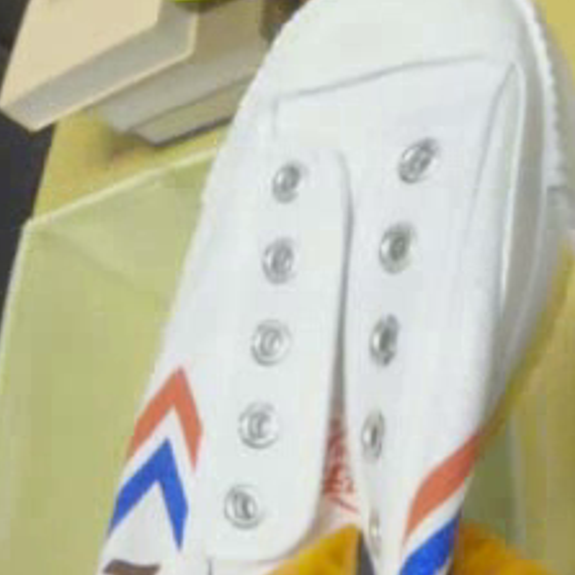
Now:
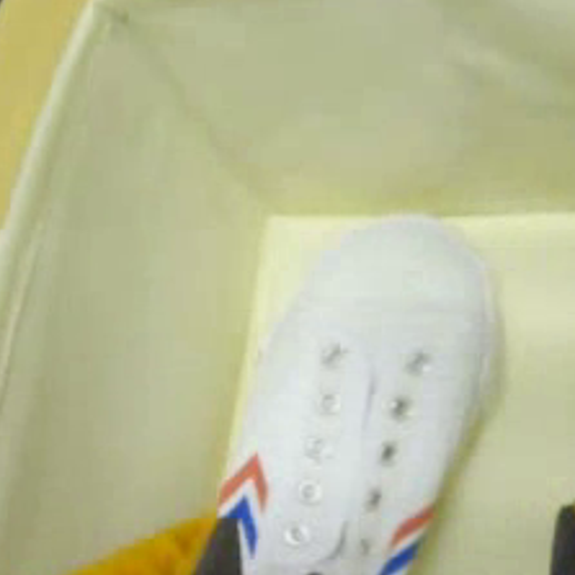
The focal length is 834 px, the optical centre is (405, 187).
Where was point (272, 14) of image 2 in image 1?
[121, 212]
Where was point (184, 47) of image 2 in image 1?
[91, 235]
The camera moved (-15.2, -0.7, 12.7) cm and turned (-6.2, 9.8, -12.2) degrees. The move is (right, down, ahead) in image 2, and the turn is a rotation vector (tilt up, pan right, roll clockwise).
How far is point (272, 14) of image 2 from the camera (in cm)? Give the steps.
In image 1: (121, 212)
Lens distortion: too large to triangulate
Estimated depth ≈ 21.2 cm
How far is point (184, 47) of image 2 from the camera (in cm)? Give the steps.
In image 1: (91, 235)
Lens distortion: too large to triangulate
Estimated depth ≈ 22.6 cm
